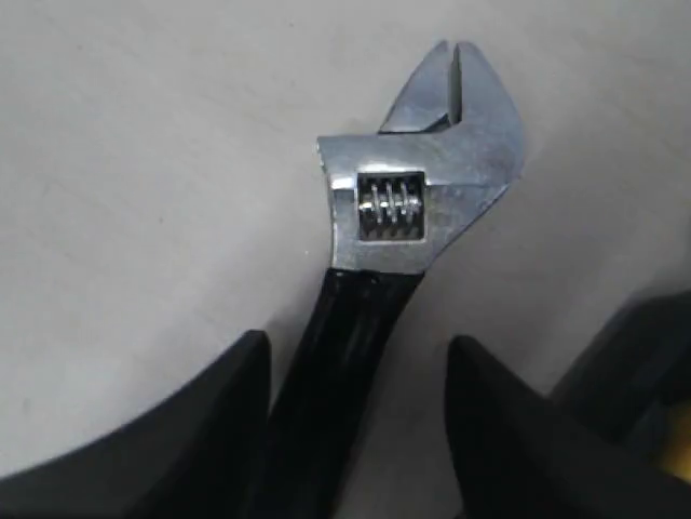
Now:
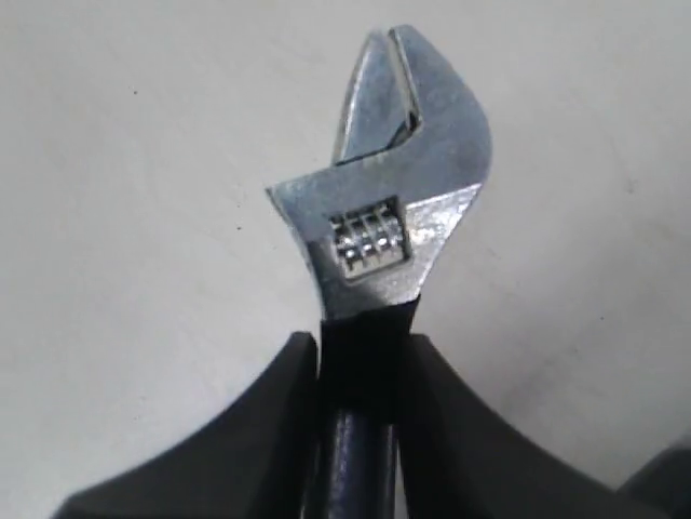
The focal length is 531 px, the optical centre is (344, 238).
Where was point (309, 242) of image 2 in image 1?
moved
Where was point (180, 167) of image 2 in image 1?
out of view
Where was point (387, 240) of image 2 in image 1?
moved
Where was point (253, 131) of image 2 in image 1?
out of view
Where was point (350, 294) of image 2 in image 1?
moved
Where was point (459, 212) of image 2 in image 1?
moved
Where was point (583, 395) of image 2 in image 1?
[512, 278]
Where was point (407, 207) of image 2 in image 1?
moved
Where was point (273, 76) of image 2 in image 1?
out of view
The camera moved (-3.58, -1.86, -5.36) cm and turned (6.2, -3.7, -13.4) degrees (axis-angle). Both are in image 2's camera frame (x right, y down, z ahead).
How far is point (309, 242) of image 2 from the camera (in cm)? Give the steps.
Match in image 1: it moved, so can't triangulate
Depth by eye ≈ 10.2 cm
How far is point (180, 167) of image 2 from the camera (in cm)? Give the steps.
Match in image 1: out of view, so can't triangulate
Depth by eye ≈ 20.5 cm
